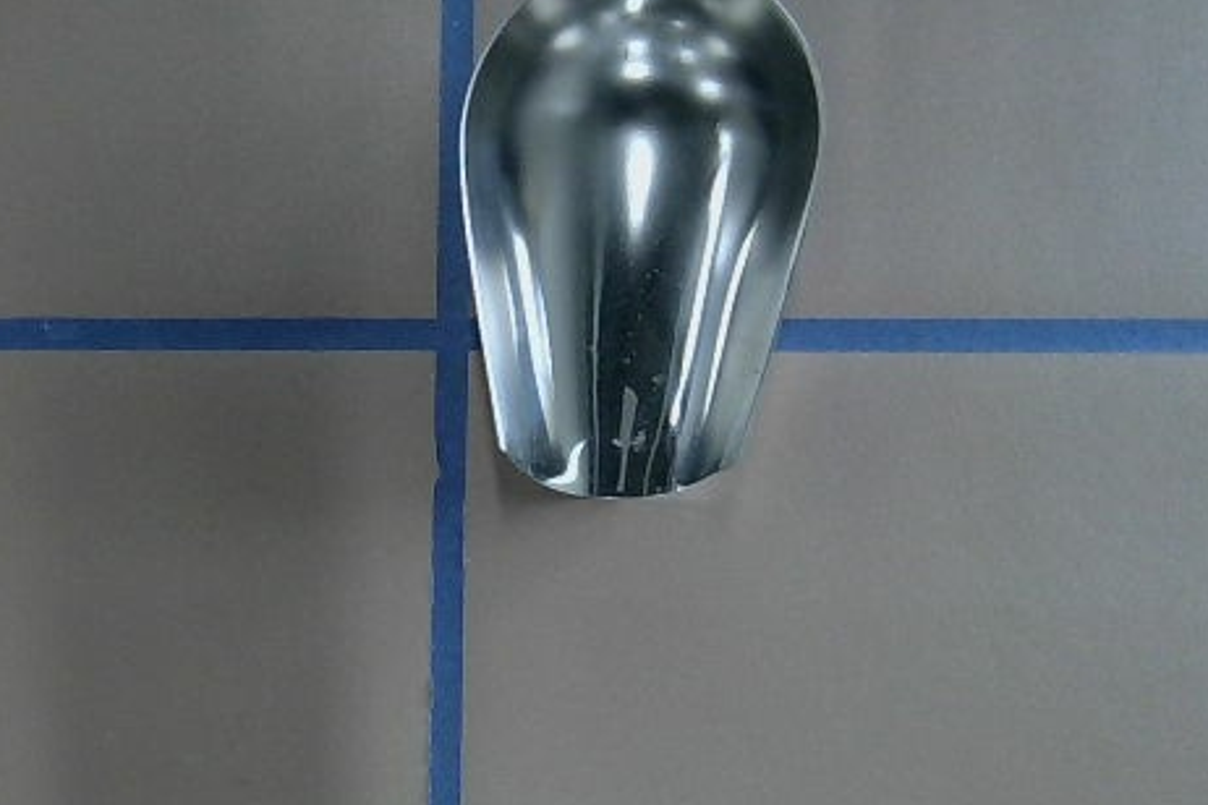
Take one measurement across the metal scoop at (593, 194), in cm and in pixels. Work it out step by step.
True size ≈ 9.3 cm
Opposite edges: (464, 194), (809, 194)
Apparent size = 809 - 464 = 345 px
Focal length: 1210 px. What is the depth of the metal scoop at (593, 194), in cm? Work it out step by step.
Depth = focal length · true size / apparent size = 1210 · 9.3 / 345 = 32.6 cm
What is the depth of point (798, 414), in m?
0.362
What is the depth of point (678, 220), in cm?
32.8
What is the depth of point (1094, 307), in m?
0.356
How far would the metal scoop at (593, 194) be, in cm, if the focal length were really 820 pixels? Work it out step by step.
Depth = focal length · true size / apparent size = 820 · 9.3 / 345 = 22.1 cm
